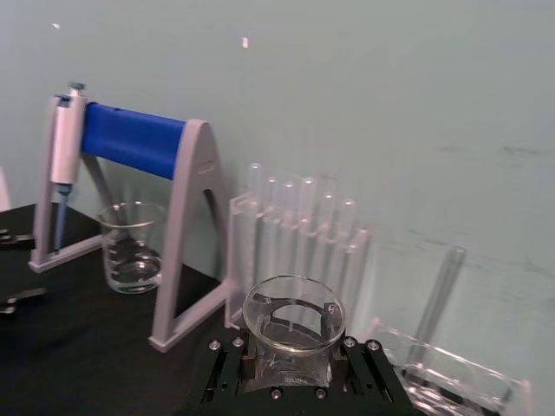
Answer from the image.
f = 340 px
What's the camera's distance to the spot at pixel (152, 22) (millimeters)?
483 millimetres
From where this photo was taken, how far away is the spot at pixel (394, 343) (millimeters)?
410 millimetres
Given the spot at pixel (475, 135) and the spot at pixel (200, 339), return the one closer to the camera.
the spot at pixel (475, 135)
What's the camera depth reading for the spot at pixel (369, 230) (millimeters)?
394 millimetres
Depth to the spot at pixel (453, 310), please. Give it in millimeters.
368 millimetres
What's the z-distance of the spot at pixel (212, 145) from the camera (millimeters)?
394 millimetres
